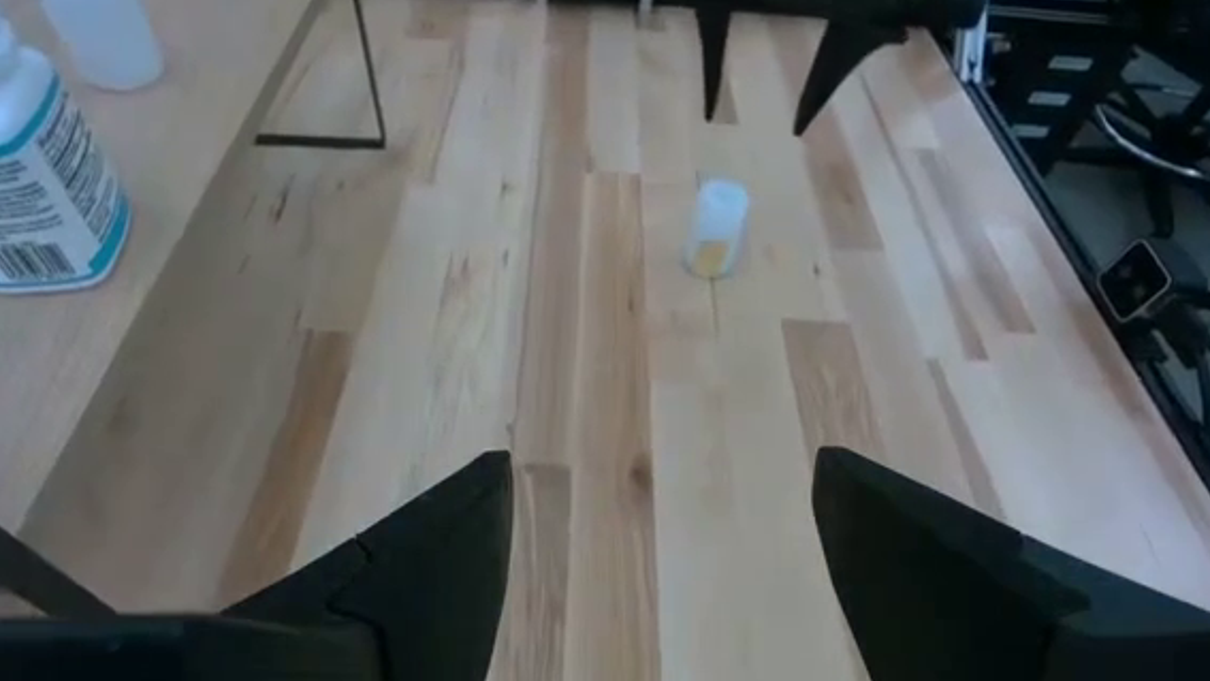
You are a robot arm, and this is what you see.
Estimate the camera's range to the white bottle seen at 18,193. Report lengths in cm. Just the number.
19.8
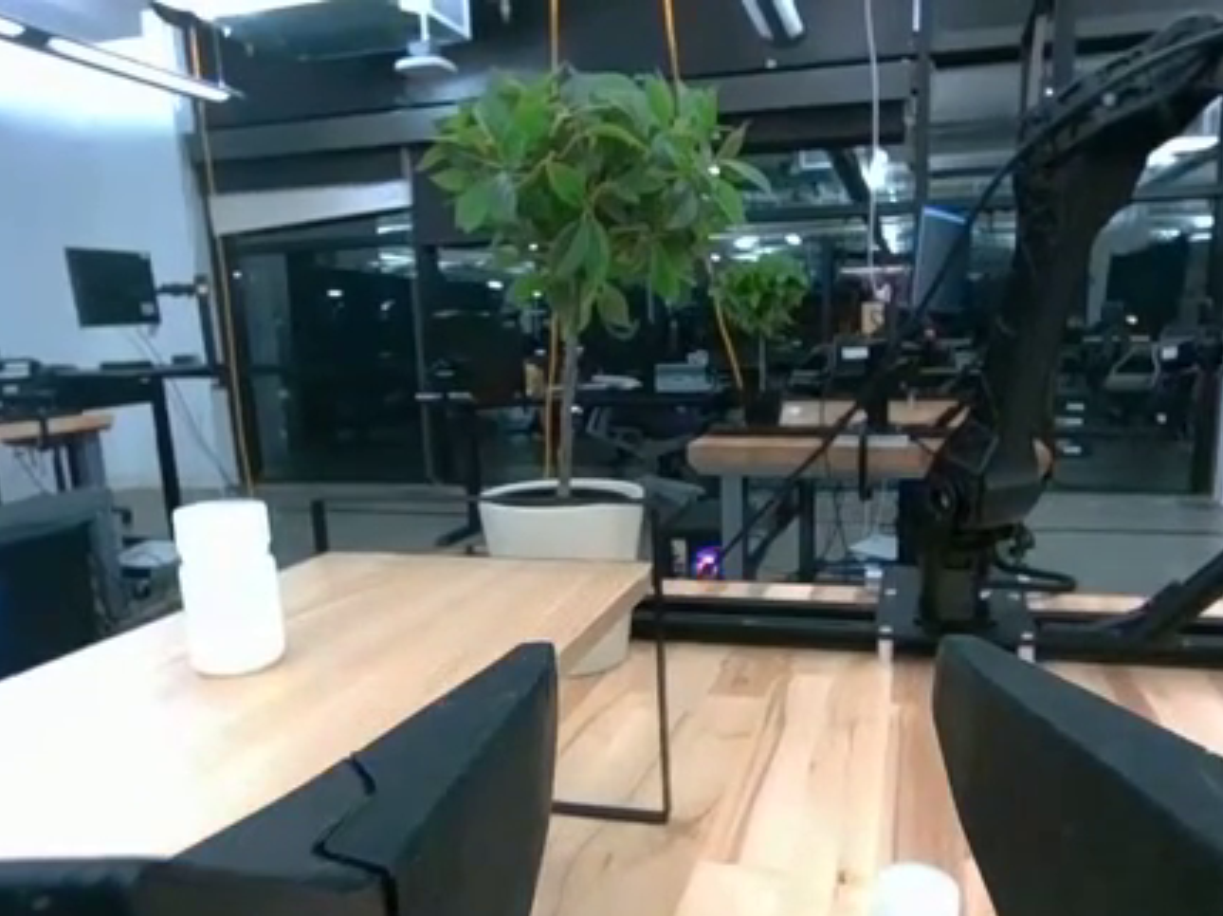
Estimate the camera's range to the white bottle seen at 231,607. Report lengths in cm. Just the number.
33.1
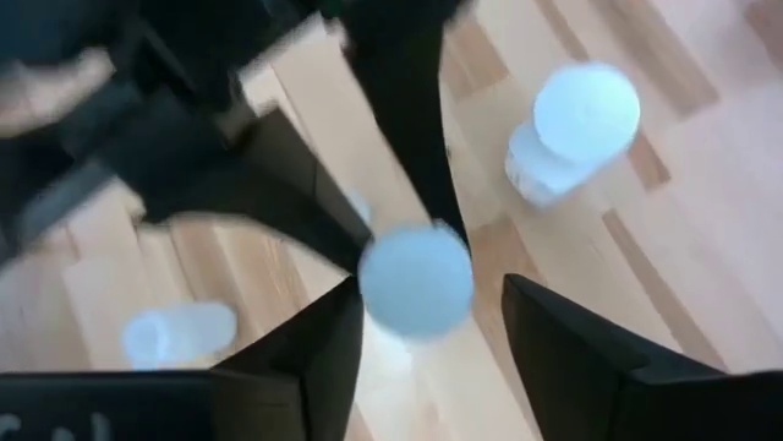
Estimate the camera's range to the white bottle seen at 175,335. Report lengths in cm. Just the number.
21.0
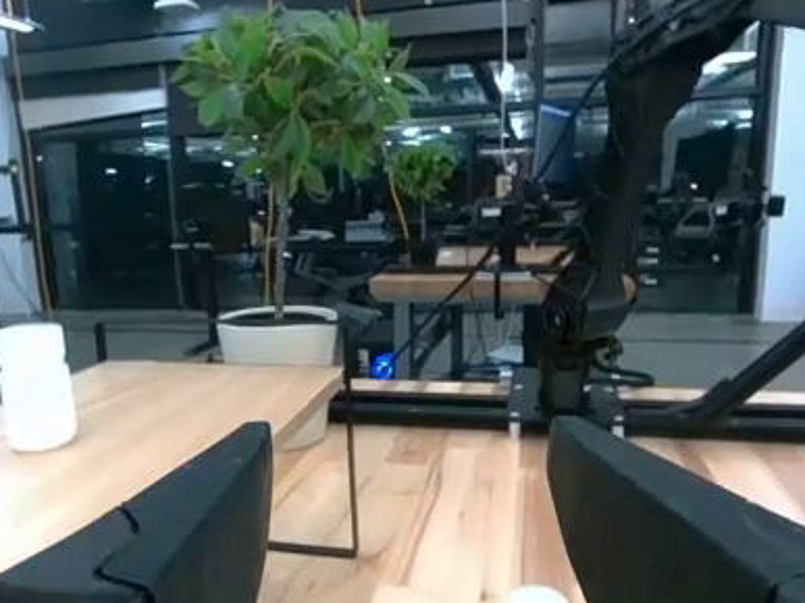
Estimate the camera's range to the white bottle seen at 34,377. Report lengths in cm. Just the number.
33.0
